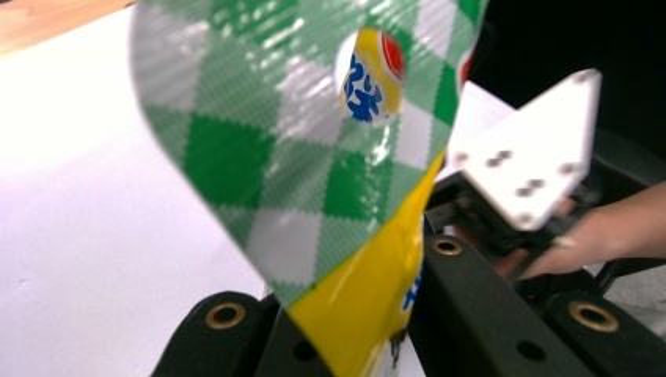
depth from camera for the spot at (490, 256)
22.4 cm
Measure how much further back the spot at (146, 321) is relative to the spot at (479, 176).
4.0 cm
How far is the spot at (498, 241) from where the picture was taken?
21.7 cm
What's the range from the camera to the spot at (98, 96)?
30.3 cm
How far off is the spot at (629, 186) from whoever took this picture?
40.6 cm
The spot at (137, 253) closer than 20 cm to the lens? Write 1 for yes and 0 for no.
0
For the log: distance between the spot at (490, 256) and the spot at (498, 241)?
1.3 cm
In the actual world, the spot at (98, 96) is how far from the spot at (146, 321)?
20.7 cm
